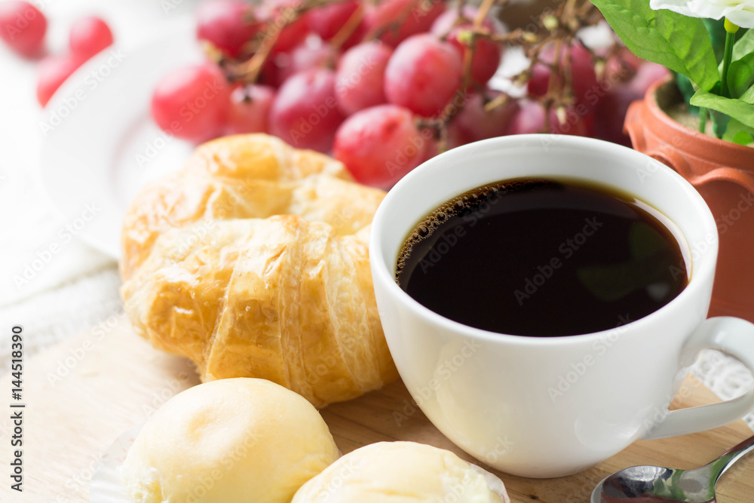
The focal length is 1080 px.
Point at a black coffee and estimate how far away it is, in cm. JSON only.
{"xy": [543, 258], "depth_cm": 25.8}
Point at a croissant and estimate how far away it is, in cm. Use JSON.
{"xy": [258, 270], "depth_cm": 27.1}
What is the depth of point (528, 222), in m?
0.269
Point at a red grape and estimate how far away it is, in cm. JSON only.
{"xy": [380, 145], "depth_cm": 35.0}
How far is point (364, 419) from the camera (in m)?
0.282
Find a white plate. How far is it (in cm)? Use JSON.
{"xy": [111, 134], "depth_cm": 41.8}
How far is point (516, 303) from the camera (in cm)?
24.8
